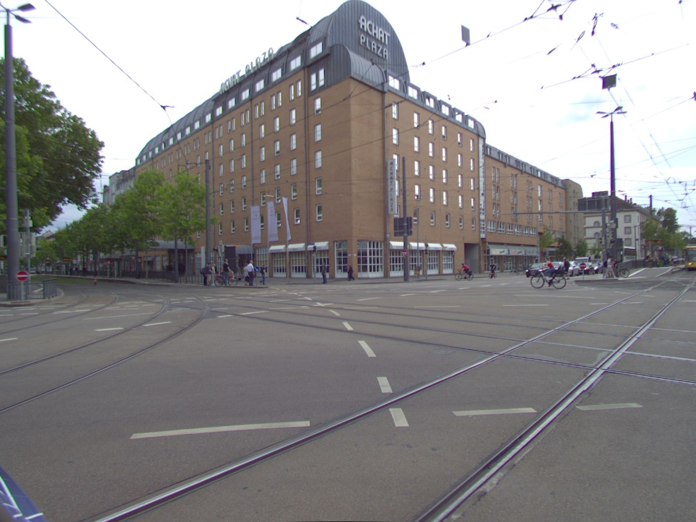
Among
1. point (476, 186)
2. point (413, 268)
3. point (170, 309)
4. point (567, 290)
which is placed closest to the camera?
point (170, 309)

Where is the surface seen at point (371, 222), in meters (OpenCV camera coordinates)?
(2.38, -3.83, 44.24)

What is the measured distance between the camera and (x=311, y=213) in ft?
153

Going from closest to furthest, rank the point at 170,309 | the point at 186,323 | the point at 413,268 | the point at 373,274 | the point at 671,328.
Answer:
the point at 671,328 → the point at 186,323 → the point at 170,309 → the point at 373,274 → the point at 413,268

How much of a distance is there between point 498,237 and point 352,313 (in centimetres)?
6101

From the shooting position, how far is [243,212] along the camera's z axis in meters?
57.4

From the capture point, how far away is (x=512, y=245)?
7390 centimetres

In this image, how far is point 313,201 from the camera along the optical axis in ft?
152

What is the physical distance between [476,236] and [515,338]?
5707cm

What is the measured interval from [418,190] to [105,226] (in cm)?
3976

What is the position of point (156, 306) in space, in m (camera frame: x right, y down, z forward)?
(-7.76, 1.77, 17.53)

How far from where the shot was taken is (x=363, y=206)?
43.2m

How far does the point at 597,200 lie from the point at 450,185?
2370 cm

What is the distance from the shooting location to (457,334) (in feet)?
29.4

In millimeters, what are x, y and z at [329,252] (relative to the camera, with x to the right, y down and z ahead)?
(-1867, -891, 44381)

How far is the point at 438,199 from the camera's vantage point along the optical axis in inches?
2152

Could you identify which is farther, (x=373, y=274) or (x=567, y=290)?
(x=373, y=274)

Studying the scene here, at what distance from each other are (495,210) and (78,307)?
62.0 m

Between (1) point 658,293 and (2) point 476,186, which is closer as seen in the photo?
(1) point 658,293

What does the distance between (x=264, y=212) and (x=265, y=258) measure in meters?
5.58

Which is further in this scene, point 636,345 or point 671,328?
point 671,328

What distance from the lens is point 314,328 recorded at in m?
10.1

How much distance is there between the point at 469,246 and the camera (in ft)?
212
